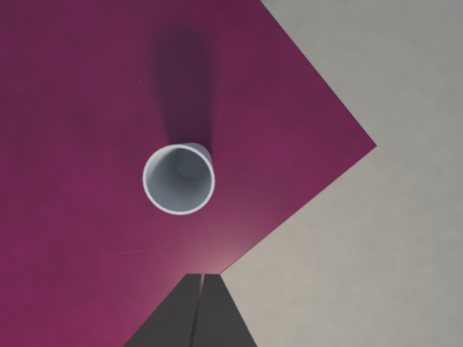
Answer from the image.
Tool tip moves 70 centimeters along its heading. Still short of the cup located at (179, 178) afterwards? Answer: no
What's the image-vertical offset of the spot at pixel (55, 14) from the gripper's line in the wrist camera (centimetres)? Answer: up: 16.9 centimeters
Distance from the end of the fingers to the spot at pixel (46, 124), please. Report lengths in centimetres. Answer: 39.5 centimeters
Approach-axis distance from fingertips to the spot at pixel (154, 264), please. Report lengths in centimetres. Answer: 30.5 centimeters
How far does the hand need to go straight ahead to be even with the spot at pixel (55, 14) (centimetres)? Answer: 32.4 centimeters
